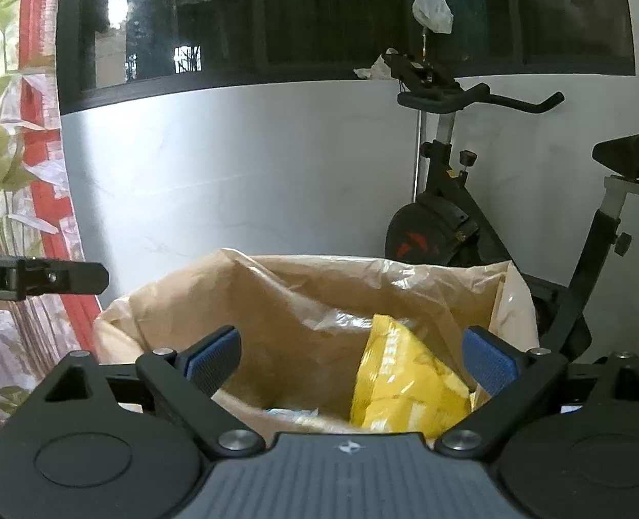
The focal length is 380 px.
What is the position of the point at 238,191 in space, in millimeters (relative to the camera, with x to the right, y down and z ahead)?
(-275, -229, 1262)

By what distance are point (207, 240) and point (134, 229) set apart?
255 mm

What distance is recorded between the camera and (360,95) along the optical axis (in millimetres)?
1371

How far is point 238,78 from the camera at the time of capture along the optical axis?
121.8 centimetres

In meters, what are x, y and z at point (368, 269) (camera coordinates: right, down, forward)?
(0.045, 0.010, 0.351)

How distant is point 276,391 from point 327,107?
1.16 meters

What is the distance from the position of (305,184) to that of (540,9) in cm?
107.9

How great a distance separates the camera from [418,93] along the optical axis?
962mm

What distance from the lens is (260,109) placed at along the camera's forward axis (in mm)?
1220

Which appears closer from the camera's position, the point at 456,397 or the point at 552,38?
the point at 456,397

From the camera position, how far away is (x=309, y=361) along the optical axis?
39.2cm

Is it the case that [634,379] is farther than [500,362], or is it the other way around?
[500,362]

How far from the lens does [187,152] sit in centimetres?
114.5

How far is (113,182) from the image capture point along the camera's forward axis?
105.0cm

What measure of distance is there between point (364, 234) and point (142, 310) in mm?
1275

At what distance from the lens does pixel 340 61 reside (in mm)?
1392

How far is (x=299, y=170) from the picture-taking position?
4.406 ft

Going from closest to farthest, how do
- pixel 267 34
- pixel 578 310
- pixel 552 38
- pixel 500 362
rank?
pixel 500 362 < pixel 578 310 < pixel 552 38 < pixel 267 34

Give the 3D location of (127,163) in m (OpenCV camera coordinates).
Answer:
(-0.605, -0.288, 1.057)

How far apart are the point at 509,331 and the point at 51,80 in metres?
0.93

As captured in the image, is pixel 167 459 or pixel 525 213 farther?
pixel 525 213

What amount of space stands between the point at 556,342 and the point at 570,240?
0.35 metres

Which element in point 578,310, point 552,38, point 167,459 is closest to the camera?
point 167,459
